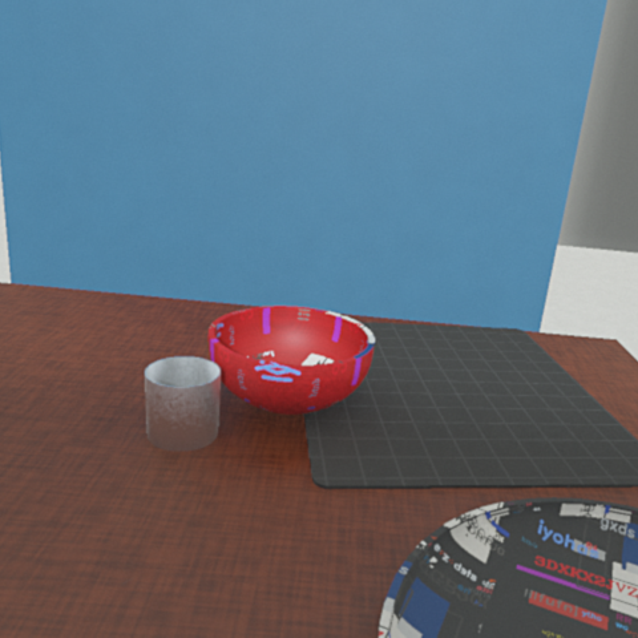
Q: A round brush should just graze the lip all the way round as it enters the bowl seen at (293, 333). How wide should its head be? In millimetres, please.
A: 115 mm
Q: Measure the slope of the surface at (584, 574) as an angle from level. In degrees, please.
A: 0°
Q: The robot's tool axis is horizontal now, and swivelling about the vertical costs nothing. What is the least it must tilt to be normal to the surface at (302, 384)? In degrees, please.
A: 8°
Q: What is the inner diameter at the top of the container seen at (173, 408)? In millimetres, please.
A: 46 mm
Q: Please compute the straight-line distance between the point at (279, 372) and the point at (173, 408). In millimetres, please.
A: 70 mm
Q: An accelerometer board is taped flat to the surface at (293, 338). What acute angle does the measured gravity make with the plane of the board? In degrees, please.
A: 24°
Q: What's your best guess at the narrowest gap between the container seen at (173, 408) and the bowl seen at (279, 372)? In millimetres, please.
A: 6 mm
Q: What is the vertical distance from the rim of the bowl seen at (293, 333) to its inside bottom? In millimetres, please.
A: 49 mm
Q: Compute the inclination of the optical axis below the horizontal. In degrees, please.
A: 20°
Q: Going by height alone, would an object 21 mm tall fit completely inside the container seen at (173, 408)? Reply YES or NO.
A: YES
